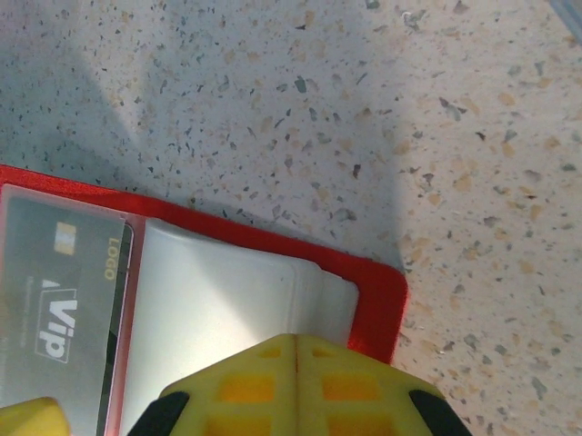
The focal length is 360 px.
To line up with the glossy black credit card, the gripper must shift left.
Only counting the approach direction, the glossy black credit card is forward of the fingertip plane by 4 cm.
